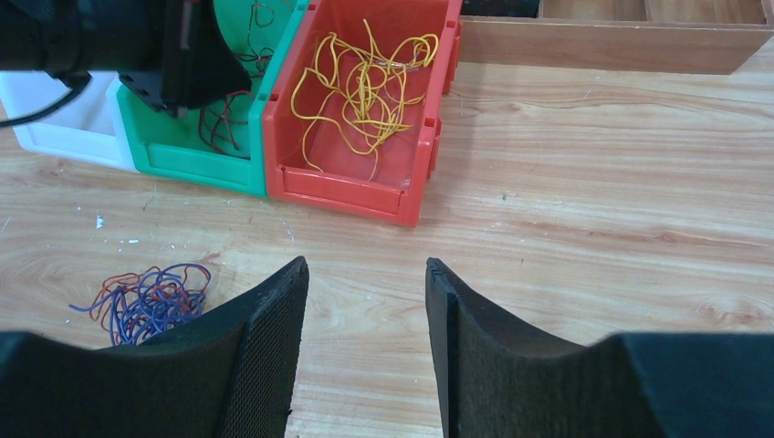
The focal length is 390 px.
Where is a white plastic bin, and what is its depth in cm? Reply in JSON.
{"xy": [73, 136], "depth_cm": 33.3}
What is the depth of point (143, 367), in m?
0.045
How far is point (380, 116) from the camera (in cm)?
35.5
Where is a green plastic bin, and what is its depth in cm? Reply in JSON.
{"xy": [170, 152], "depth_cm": 31.4}
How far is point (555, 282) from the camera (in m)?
0.293
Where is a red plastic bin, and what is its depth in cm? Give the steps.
Location: (382, 198)
Edge pixels: (277, 80), (438, 114)
Apparent span = sqrt((438 - 277)**2 + (114 - 80)**2) = 165 px
True span ~ 12.0 cm
Depth = focal length * true span / apparent span = 390 * 12.0 / 165 = 28.4 cm
